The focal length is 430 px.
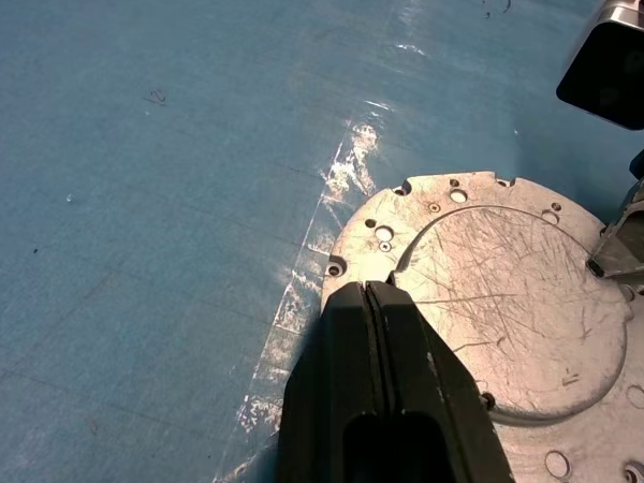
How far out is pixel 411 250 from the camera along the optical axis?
12.1 cm

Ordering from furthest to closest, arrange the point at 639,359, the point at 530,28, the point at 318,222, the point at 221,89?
the point at 530,28, the point at 221,89, the point at 318,222, the point at 639,359

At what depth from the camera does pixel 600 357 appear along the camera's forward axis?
0.348 feet

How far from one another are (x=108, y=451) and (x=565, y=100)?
0.656 feet

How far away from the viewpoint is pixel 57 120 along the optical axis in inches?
6.71

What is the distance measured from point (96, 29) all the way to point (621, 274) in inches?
9.68

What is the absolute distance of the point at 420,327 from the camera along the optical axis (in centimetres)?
7.5

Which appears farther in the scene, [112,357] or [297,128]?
[297,128]

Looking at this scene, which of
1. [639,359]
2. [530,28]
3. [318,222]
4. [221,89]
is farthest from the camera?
[530,28]

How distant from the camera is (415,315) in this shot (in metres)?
0.08

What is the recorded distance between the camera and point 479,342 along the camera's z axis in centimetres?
10.5

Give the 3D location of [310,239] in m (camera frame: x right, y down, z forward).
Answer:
(-0.004, -0.001, 0.155)

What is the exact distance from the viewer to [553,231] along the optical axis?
5.05 inches

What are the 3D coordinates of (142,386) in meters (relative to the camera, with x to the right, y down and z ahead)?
(-0.051, 0.041, 0.119)

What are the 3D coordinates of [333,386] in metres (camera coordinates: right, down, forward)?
(0.002, 0.022, 0.065)

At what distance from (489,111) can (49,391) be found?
22.2cm

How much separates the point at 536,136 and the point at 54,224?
8.48 inches

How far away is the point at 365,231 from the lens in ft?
0.42

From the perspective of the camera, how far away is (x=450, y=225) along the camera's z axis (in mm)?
126

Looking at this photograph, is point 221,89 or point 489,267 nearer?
point 489,267

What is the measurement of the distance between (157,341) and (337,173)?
95mm

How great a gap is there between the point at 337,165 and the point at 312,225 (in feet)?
0.11

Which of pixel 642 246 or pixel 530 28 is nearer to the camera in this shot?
pixel 642 246
